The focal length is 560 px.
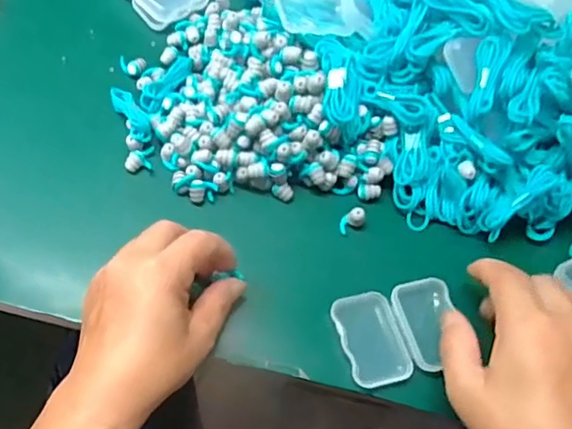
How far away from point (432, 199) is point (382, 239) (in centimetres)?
4.0

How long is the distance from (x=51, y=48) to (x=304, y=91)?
0.640 feet

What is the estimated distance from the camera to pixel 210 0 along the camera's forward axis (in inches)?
17.75

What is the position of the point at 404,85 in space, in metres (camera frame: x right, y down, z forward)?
(0.074, -0.083, 0.399)

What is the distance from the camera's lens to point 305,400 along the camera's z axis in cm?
58.1

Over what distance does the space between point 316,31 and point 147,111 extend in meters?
0.128

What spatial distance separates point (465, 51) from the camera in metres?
0.387

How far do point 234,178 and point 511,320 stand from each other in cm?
18.5

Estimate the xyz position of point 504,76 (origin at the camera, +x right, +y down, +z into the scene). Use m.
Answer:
(0.129, -0.082, 0.381)

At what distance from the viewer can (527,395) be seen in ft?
0.920

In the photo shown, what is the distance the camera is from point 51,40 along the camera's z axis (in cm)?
41.9

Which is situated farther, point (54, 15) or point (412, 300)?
point (54, 15)

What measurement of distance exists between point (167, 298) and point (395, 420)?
0.369 metres

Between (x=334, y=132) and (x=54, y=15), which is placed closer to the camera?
(x=334, y=132)

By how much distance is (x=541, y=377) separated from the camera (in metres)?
0.281

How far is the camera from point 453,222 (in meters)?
0.400

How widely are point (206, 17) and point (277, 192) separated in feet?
0.507

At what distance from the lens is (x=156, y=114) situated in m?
0.393

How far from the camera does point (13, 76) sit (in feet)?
1.299

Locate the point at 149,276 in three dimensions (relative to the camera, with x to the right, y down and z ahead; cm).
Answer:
(-7.0, 3.2, 27.6)
